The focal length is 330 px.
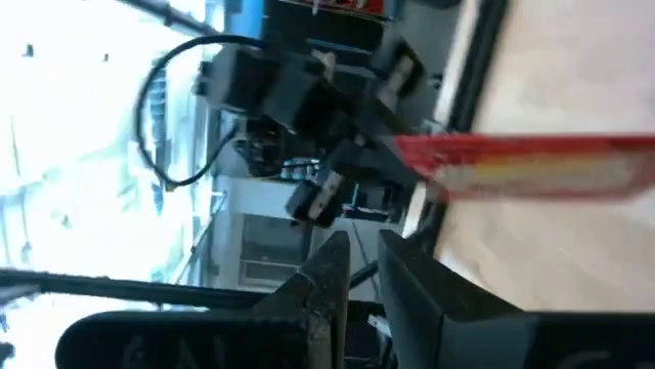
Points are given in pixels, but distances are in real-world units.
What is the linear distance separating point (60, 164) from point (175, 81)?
1.64 meters

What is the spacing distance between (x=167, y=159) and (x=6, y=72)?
193.6cm

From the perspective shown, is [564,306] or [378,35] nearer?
[564,306]

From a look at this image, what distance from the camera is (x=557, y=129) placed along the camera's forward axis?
0.43m

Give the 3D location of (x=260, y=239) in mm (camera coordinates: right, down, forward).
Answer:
(-1131, 868, 5520)

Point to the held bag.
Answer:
(532, 165)

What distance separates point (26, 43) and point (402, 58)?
290.7 cm

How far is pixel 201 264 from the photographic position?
5.11m

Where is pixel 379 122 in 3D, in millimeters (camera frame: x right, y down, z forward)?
(42, -54, 273)

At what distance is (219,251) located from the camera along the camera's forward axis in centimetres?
544.3

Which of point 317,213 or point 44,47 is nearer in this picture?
point 317,213

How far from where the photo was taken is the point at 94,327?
35 mm

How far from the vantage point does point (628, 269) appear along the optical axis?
323 millimetres

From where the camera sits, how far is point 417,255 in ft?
0.27

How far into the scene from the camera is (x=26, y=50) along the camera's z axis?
217.2cm

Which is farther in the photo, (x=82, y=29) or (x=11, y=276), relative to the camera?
(x=82, y=29)

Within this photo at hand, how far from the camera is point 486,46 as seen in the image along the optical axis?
0.60 meters

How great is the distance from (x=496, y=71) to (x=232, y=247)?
17.662 ft
